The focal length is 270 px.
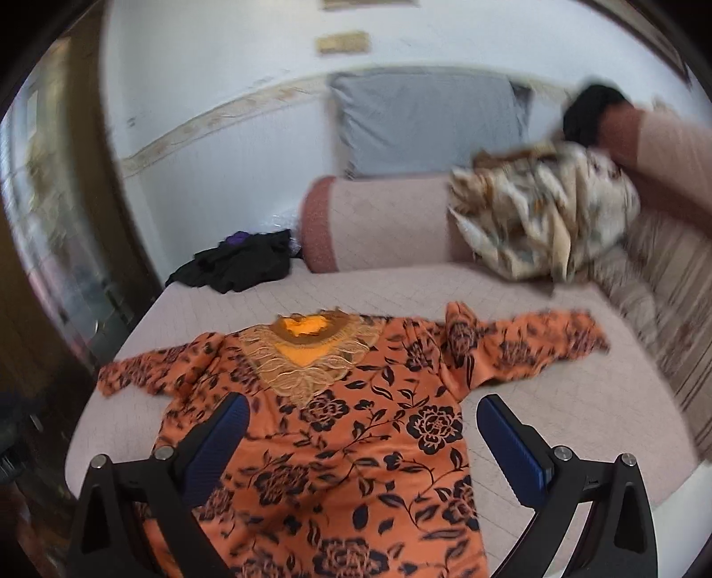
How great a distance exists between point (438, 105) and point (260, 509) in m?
0.958

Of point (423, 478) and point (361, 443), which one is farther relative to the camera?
point (361, 443)

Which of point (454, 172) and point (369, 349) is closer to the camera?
point (369, 349)

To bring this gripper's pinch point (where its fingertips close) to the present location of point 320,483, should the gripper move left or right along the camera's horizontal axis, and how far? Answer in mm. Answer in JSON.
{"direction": "left", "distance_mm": 47}

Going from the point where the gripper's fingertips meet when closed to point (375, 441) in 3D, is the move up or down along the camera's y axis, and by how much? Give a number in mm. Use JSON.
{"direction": "down", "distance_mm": 126}

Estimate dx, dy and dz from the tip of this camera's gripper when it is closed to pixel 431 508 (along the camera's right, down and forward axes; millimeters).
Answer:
(75, 179, 104)

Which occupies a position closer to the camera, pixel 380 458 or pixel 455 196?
pixel 380 458

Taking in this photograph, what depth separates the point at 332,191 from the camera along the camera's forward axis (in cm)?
70.7

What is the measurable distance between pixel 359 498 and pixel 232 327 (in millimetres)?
450

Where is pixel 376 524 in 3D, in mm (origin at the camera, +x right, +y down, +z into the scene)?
(16, 231, 227)

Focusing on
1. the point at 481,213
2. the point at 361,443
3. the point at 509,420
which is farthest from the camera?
the point at 481,213

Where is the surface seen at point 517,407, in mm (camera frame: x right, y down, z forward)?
(229, 143, 334)

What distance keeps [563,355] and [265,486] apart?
1.606 ft

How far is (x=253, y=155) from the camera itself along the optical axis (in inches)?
31.18

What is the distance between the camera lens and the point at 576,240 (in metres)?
0.439

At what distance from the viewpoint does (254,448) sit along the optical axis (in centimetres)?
31.7

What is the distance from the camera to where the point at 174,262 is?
1046 mm

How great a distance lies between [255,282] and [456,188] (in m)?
0.572

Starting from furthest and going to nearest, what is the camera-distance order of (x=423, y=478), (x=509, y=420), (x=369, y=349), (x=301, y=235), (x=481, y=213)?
(x=301, y=235) > (x=481, y=213) > (x=369, y=349) > (x=423, y=478) > (x=509, y=420)

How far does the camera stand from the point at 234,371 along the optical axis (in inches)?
16.97

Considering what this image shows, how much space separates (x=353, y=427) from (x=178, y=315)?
0.574m

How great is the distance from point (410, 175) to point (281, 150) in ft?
1.471

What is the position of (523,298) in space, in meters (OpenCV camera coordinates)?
(0.351, -0.027, 0.517)

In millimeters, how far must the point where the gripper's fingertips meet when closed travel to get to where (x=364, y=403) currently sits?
260

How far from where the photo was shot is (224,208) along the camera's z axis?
35.78 inches

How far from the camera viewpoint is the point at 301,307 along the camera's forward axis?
59.1cm

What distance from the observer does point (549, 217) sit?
440 millimetres
